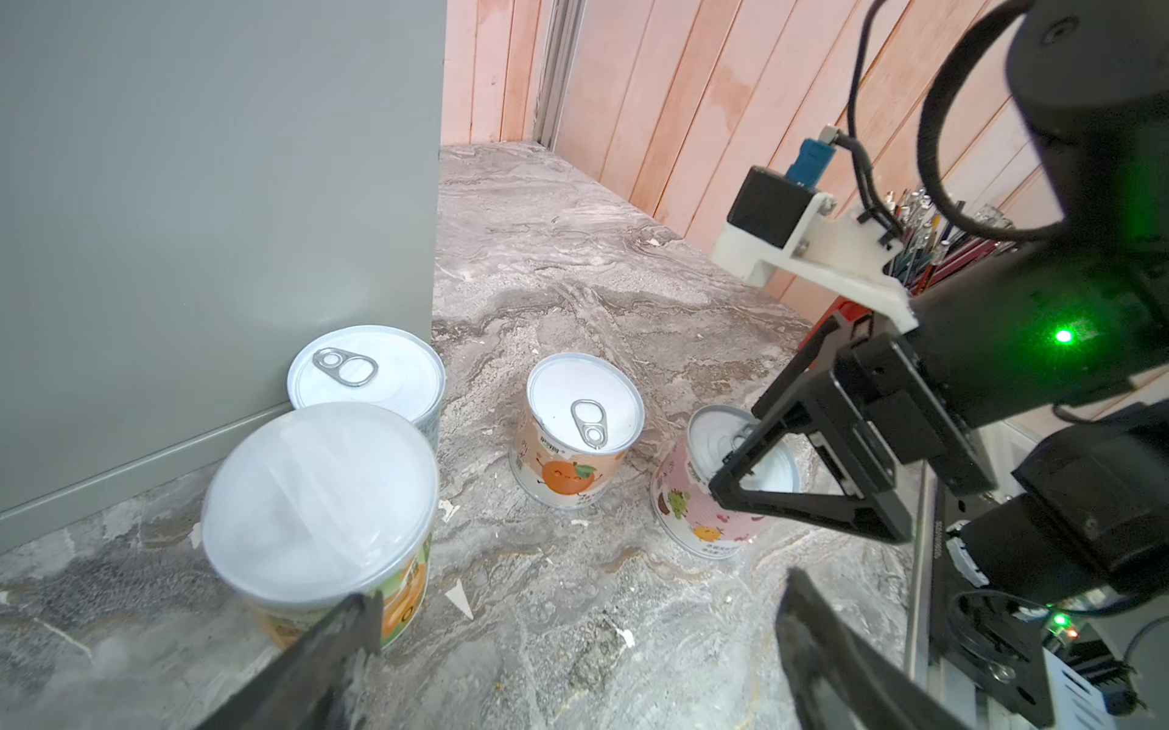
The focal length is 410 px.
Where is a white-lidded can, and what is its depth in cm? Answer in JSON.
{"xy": [367, 363], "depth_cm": 22.5}
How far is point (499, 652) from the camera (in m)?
0.205
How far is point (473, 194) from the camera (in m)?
0.527
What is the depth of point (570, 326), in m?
0.399
